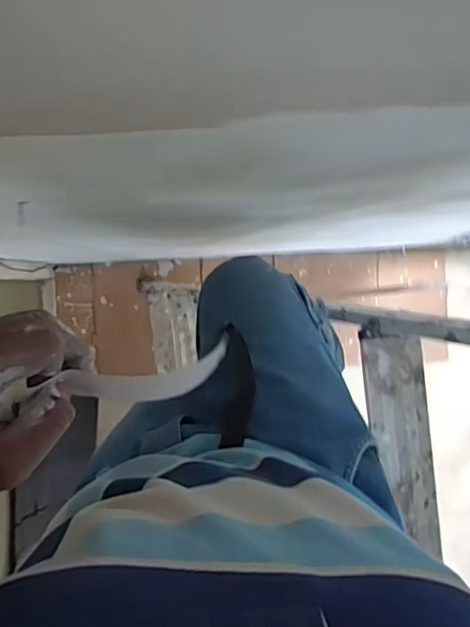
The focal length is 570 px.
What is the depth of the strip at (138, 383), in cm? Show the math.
Endpoints: (45, 382), (227, 342)
Actual size ≈ 12.4 cm
Size in pixels = sqrt((227 - 45)^2 + (382 - 342)^2) = 186 px
Distance from the camera = focal length * actual size / size in pixels = 570 * 12.4 / 186 = 38.0 cm
